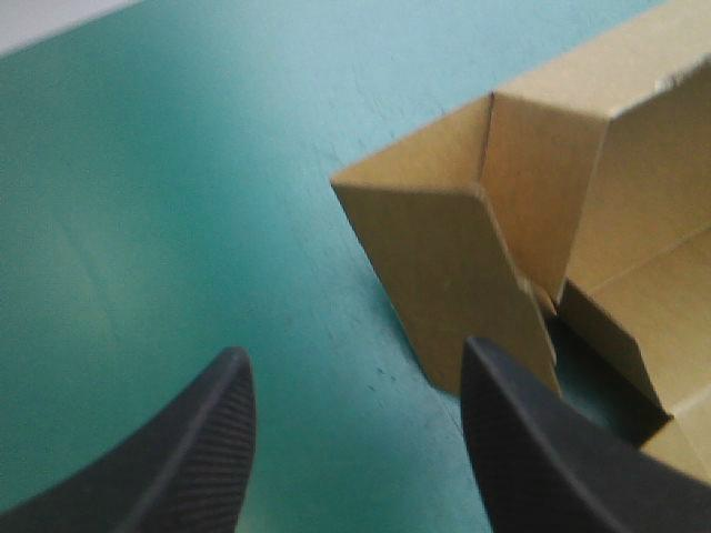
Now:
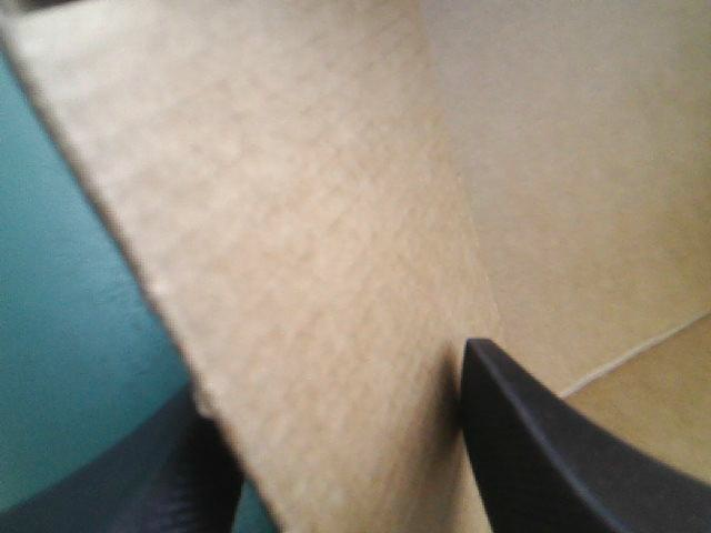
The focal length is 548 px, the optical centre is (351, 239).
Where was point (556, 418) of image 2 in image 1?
on the gripper
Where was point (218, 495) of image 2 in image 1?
on the gripper
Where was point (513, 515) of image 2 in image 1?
on the gripper
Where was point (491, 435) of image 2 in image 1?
on the gripper
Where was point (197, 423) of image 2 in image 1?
on the gripper
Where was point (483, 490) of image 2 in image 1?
on the gripper
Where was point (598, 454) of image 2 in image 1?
on the gripper
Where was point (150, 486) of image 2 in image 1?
on the gripper
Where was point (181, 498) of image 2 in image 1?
on the gripper
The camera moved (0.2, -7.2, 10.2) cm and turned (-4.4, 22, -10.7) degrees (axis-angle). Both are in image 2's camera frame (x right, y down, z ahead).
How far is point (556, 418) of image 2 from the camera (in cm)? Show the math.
Match in image 1: it moves with the camera, so can't triangulate
Depth ≈ 8.4 cm
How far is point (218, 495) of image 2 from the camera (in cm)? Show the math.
Match in image 1: it moves with the camera, so can't triangulate
Depth ≈ 9.3 cm
